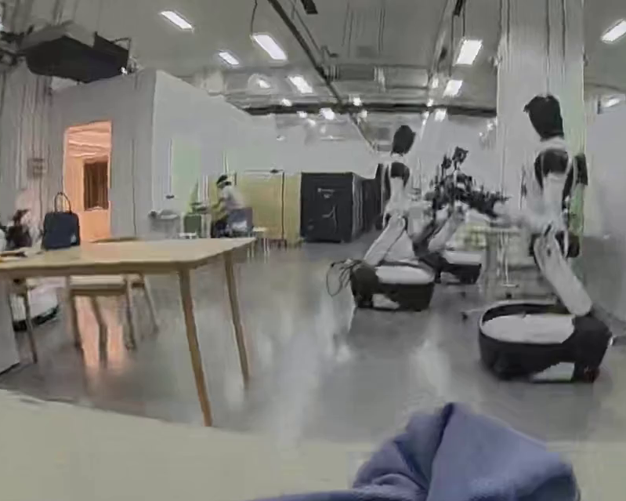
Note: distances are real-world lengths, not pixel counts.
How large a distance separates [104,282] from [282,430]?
1.90 meters

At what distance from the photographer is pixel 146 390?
91.97 inches

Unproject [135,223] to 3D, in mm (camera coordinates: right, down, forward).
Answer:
(-2900, -469, 7004)

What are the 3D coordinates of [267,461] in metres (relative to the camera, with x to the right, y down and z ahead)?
(-0.108, 0.408, 0.823)

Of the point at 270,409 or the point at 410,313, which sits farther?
the point at 410,313

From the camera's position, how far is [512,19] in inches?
195.84

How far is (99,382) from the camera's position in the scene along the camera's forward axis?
8.053ft

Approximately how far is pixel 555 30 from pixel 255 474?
6.06m

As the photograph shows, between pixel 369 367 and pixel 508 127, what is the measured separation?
13.287 ft

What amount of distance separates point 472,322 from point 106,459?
9.466 feet

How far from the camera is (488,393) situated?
198.5 centimetres

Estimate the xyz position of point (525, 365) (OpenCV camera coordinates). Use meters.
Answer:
(1.058, 0.582, 2.010)

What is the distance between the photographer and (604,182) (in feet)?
9.62

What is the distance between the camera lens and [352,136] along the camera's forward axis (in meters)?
8.05

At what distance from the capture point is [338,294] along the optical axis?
173.97 inches

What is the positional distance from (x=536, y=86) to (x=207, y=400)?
525.8cm

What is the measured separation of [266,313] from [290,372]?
1.42 metres

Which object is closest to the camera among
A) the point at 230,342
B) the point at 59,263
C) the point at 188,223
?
the point at 59,263

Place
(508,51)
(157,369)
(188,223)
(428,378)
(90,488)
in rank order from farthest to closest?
(188,223) > (508,51) > (157,369) > (428,378) > (90,488)

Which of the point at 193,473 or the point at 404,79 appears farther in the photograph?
the point at 404,79

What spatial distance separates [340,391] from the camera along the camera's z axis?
2207 millimetres

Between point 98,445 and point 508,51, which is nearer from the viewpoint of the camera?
point 98,445

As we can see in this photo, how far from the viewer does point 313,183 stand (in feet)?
26.89
